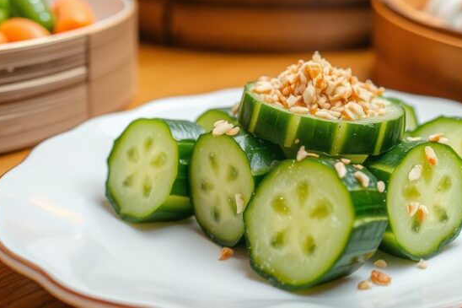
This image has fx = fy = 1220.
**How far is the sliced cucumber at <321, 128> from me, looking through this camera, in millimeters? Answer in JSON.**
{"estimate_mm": 398}

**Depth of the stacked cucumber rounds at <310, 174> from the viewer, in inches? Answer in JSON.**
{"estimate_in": 14.9}

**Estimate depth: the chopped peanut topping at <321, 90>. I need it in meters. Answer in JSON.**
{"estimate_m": 0.418}

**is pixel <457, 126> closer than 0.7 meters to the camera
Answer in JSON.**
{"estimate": true}

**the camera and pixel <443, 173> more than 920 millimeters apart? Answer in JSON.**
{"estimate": false}

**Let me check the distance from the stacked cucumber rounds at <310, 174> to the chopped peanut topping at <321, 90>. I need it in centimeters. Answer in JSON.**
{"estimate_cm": 4.7}

